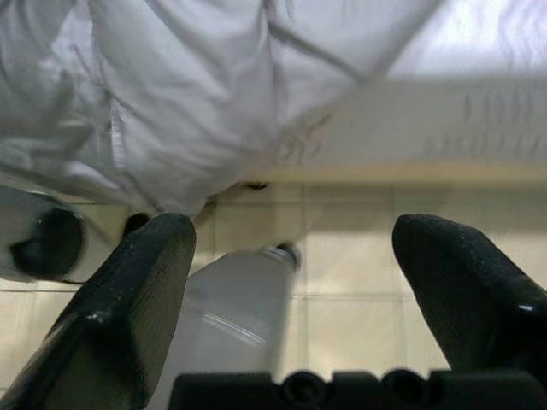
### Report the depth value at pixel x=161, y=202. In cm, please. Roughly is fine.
It's 35 centimeters away.

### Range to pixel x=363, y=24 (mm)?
252 millimeters or so.

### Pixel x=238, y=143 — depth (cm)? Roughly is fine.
Roughly 29 centimeters.

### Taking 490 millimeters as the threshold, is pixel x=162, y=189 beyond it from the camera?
No.

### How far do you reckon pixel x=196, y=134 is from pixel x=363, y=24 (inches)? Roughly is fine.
It comes to 6 inches.

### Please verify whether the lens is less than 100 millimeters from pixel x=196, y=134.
No.

